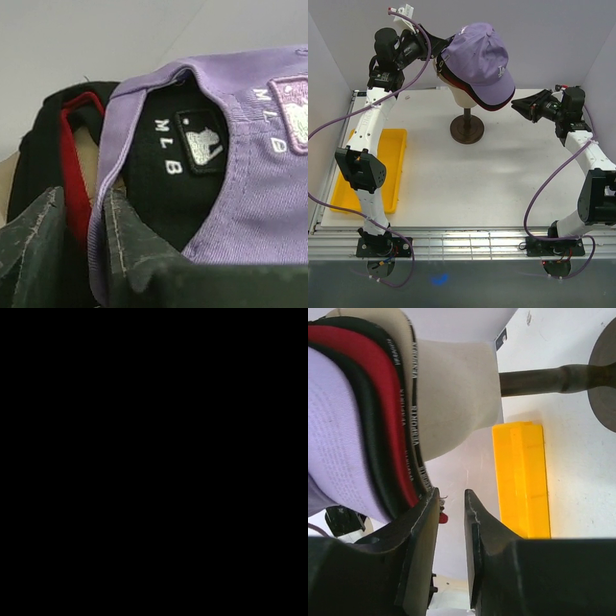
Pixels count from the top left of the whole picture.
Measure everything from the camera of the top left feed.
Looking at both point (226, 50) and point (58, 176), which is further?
point (226, 50)

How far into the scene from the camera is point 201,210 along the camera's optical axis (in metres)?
0.14

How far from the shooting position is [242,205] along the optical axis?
14.0 cm

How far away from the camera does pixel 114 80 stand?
0.81 metres

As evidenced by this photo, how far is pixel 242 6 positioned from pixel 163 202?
70.7 centimetres

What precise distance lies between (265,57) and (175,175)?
0.07m

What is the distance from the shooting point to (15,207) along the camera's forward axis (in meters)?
0.15

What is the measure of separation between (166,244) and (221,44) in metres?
0.76

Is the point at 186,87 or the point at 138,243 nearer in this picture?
the point at 138,243

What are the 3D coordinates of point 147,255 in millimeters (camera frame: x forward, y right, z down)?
(85, -1, 21)

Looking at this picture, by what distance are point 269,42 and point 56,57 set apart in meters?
0.39

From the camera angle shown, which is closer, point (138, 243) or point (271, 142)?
point (138, 243)

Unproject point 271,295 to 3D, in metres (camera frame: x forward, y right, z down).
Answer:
(0.034, 0.009, 0.011)

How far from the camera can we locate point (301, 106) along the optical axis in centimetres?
15.6

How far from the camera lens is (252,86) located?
0.533 feet

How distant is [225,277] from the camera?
34 millimetres

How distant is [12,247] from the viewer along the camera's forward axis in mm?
86
